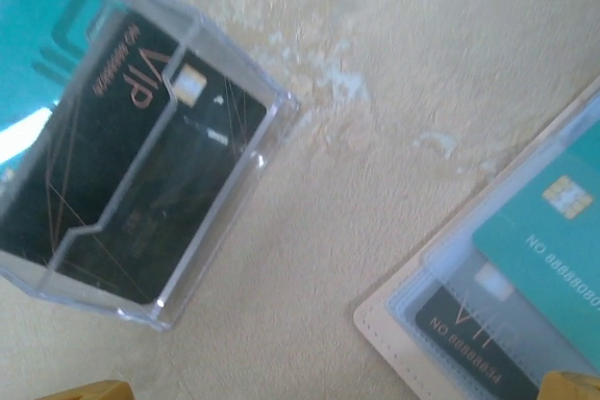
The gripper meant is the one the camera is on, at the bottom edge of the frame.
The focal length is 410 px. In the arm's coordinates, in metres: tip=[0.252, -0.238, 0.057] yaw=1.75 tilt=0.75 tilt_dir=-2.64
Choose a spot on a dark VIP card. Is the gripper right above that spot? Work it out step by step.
Dark VIP card: pixel (469, 343)
Spot straight below the gripper: (369, 379)
Gap right in the image: about 0.033 m
Gap up in the image: about 0.011 m
Image right, in the arm's axes = (cos(yaw), sin(yaw)) = (cos(1.75), sin(1.75)) = (-0.178, 0.984)
Image up, in the arm's axes = (-sin(yaw), cos(yaw)) = (-0.984, -0.178)
Move = gap right * image right + gap up * image up = 0.033 * (-0.178, 0.984) + 0.011 * (-0.984, -0.178) = (-0.017, 0.031) m
New position = tip + move = (0.252, -0.238) + (-0.017, 0.031) = (0.235, -0.207) m
Length of the move = sqrt((-0.017)^2 + 0.031^2) = 0.035 m
Lined up (within 0.02 m)? 0.035 >= 0.02, so no
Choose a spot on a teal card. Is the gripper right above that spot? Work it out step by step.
Teal card: pixel (583, 259)
Spot straight below the gripper: (369, 379)
Gap right in the image: about 0.064 m
Gap up in the image: about 0.034 m
Image right, in the arm's axes = (cos(yaw), sin(yaw)) = (cos(1.75), sin(1.75)) = (-0.178, 0.984)
Image up, in the arm's axes = (-sin(yaw), cos(yaw)) = (-0.984, -0.178)
Move = gap right * image right + gap up * image up = 0.064 * (-0.178, 0.984) + 0.034 * (-0.984, -0.178) = (-0.045, 0.057) m
New position = tip + move = (0.252, -0.238) + (-0.045, 0.057) = (0.207, -0.181) m
Length of the move = sqrt((-0.045)^2 + 0.057^2) = 0.073 m
Lined up (within 0.02 m)? 0.073 >= 0.02, so no
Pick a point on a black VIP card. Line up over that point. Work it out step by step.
Black VIP card: pixel (140, 177)
Spot straight below the gripper: (369, 379)
Gap right in the image: about -0.072 m
Gap up in the image: about 0.066 m
Image right, in the arm's axes = (cos(yaw), sin(yaw)) = (cos(1.75), sin(1.75)) = (-0.178, 0.984)
Image up, in the arm's axes = (-sin(yaw), cos(yaw)) = (-0.984, -0.178)
Move = gap right * image right + gap up * image up = -0.072 * (-0.178, 0.984) + 0.066 * (-0.984, -0.178) = (-0.052, -0.083) m
New position = tip + move = (0.252, -0.238) + (-0.052, -0.083) = (0.200, -0.321) m
Length of the move = sqrt((-0.052)^2 + (-0.083)^2) = 0.098 m
Already lined up (within 0.02 m)? 0.098 >= 0.02, so no
